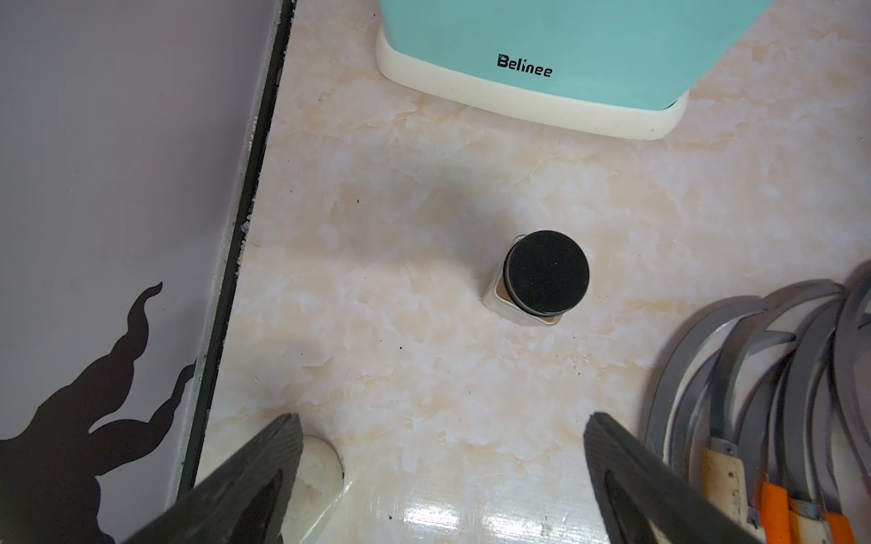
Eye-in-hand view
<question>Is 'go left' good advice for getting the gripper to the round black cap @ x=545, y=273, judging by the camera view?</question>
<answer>No</answer>
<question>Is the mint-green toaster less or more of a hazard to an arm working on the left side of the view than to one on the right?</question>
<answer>Less</answer>
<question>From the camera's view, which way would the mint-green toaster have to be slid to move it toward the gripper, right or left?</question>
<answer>Left</answer>
